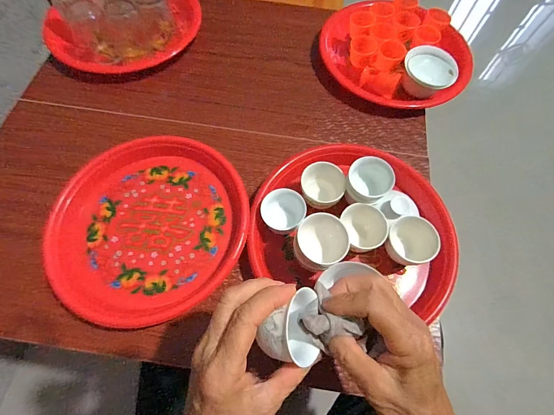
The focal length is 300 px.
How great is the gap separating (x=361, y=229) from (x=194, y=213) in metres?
0.219

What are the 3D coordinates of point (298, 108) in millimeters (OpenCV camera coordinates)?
(35, -160, 468)

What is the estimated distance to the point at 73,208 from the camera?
38.4 centimetres

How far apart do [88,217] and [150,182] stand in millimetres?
86

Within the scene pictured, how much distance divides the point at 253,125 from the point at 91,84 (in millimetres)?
278

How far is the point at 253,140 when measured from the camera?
45.4 centimetres

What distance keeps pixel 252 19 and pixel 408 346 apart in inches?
23.56

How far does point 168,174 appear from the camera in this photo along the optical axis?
419mm

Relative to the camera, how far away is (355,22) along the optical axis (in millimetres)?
481

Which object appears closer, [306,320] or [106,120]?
[306,320]

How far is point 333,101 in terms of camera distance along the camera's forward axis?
0.476m

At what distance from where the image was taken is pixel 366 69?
18.00 inches

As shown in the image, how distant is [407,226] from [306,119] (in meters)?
0.218

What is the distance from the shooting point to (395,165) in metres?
0.409

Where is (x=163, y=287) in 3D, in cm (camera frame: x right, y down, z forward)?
(-13.4, 9.4, 36.3)

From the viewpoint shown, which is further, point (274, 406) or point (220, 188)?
point (220, 188)

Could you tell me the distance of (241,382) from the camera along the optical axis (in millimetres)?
200

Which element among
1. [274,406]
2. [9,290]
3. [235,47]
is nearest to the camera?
[274,406]

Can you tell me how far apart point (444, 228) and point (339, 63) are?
0.988 ft

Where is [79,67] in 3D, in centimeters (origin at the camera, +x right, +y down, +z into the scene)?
(-31.6, -22.7, 48.0)

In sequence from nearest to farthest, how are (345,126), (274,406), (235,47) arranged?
(274,406)
(345,126)
(235,47)

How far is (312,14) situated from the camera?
0.557 metres

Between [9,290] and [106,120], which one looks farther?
[106,120]
